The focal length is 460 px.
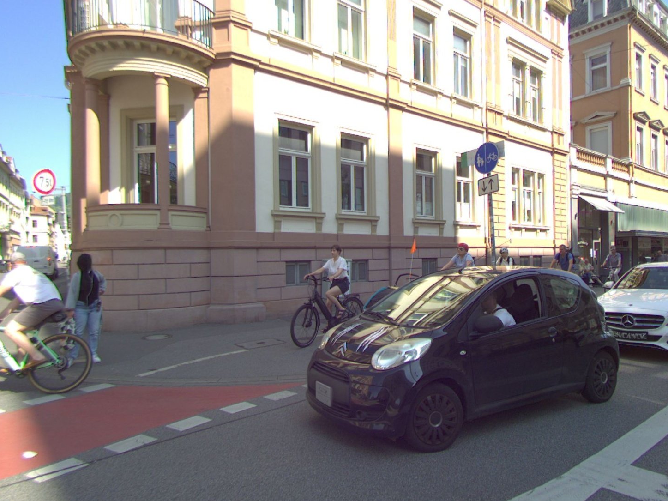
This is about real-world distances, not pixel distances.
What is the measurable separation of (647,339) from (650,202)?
23.8m

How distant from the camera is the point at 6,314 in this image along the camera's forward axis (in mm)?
6003

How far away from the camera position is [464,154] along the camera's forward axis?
9190 mm

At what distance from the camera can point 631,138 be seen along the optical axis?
81.5 ft

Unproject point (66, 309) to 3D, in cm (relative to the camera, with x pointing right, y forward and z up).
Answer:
(-339, 602, -72)

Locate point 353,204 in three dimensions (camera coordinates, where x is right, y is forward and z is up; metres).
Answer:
(0.56, 12.87, 1.25)

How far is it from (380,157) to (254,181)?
4199 millimetres

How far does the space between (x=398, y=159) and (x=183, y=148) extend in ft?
20.0

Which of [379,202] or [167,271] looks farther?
[379,202]

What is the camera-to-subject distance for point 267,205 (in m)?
11.0

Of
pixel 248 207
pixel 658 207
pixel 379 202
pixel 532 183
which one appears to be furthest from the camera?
pixel 658 207

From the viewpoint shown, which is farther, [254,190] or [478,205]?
[478,205]

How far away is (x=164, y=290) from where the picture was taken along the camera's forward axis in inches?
383

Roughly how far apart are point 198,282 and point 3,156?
64.4 metres

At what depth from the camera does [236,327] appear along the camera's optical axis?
9.84m

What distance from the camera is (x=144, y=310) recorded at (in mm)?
9538

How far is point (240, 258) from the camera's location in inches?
412

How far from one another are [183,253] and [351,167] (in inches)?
205

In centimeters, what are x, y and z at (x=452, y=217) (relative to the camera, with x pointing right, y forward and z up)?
(398, 1525, 106)

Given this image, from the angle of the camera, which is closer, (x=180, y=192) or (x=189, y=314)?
(x=189, y=314)

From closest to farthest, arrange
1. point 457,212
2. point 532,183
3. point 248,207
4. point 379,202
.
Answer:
point 248,207 < point 379,202 < point 457,212 < point 532,183

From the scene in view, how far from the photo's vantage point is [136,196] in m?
11.3

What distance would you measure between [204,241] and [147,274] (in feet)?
4.44
